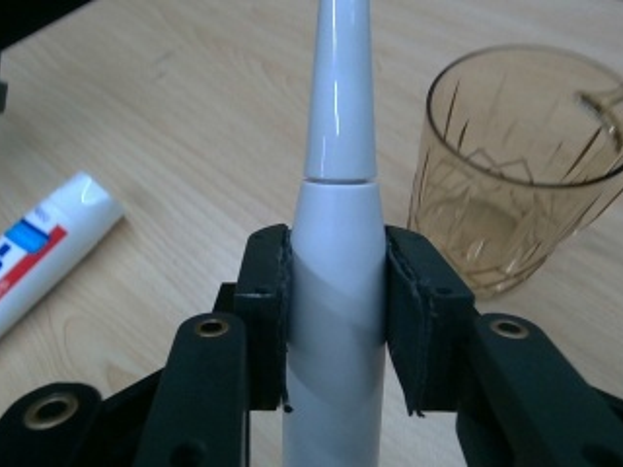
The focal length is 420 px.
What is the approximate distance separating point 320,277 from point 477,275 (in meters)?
0.144

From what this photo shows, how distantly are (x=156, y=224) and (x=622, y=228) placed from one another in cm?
27.8

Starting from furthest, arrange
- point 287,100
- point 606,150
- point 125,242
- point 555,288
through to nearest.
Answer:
1. point 287,100
2. point 125,242
3. point 555,288
4. point 606,150

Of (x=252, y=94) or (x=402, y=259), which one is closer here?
(x=402, y=259)

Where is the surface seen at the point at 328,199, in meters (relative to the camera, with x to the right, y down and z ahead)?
(0.003, -0.007, 0.086)

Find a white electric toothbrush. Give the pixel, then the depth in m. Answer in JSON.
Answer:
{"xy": [337, 195], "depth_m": 0.086}

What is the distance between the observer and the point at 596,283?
0.228 m

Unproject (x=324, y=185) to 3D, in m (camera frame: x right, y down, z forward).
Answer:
(0.002, -0.010, 0.086)

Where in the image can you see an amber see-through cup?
[516,164]

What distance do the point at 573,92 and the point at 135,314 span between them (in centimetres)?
24.3

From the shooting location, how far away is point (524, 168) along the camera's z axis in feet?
0.728

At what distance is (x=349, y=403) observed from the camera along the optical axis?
0.092 metres

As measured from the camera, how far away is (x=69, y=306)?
245 millimetres

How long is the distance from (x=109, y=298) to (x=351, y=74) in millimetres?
217

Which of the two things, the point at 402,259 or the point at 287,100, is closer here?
the point at 402,259

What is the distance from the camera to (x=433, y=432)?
195mm

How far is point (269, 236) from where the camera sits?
0.313ft

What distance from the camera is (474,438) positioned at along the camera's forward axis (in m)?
0.069

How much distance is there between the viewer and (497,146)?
0.736ft
